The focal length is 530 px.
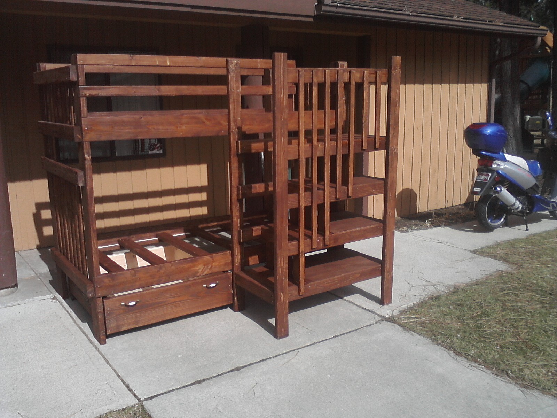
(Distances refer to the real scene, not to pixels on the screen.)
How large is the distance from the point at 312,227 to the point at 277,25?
2720 mm

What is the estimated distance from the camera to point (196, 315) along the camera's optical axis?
410 centimetres

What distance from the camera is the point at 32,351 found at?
3490 mm

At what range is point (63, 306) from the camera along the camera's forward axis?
4.22m

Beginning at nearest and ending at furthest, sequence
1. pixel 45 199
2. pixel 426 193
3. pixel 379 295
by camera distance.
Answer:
1. pixel 379 295
2. pixel 45 199
3. pixel 426 193

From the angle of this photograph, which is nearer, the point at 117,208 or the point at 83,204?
the point at 83,204

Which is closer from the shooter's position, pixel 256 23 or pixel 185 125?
pixel 185 125

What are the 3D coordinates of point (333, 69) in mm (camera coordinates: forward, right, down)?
(3658, 378, -963)

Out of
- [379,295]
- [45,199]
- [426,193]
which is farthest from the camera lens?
[426,193]

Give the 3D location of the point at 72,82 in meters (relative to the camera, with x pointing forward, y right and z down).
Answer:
(3.40, -1.32, -0.81)

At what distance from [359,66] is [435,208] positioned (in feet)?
7.95

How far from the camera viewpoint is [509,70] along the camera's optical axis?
1072 cm

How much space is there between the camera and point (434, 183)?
7.59 m

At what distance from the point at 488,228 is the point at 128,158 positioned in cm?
431

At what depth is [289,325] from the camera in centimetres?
390

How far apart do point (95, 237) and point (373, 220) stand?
212 cm

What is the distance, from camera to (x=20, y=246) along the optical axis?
18.1ft

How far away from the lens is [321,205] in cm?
419

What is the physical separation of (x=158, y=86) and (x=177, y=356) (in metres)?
1.78

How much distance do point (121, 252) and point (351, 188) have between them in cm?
223

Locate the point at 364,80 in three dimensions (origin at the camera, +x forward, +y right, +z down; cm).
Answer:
(378, 61, -91)

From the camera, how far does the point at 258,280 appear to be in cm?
387

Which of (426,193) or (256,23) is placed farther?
(426,193)
